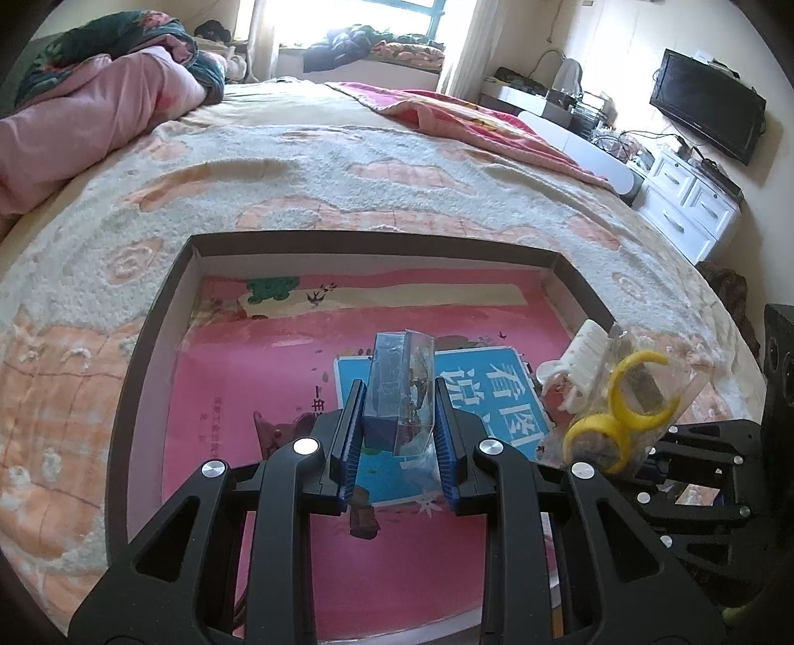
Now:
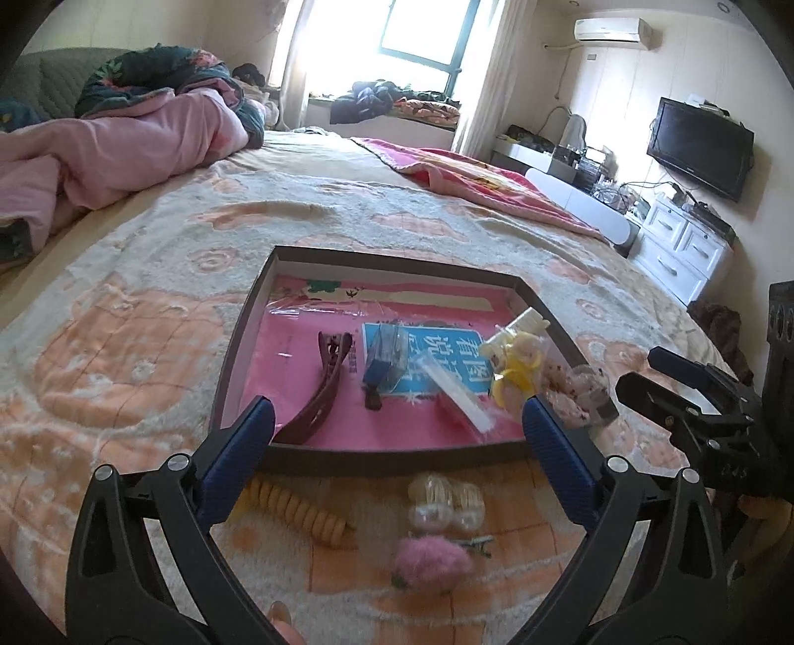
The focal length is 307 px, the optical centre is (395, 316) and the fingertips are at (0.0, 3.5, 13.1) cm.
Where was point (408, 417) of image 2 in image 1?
[423, 545]
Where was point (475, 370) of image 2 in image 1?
[518, 424]
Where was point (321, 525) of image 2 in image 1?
out of view
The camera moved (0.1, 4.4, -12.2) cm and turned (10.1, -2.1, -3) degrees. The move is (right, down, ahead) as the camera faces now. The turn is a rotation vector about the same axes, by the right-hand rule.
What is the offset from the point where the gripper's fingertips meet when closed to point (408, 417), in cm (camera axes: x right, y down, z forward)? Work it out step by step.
Same point in image 1: (423, 545)
Lens distortion: too large to triangulate
Depth by eye: about 21.1 cm
Right of the camera: about 0.9 cm
Down from the camera: about 7.3 cm
From the fingertips = (right, down, depth) - fingertips = (0.9, 7.3, 21.1) - (0.0, 3.5, 13.1) = (0.9, 3.8, 8.0) cm
Between the fingers? no
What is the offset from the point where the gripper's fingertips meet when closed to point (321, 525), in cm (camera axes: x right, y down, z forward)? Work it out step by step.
Same point in image 1: out of view, so can't triangulate
Depth by eye: about 12.7 cm
Right of the camera: about -3.8 cm
Down from the camera: about 10.8 cm
From the fingertips = (right, down, depth) - fingertips = (-3.8, 10.8, 12.7) - (0.0, 3.5, 13.1) = (-3.8, 7.3, -0.4) cm
Between the fingers? no
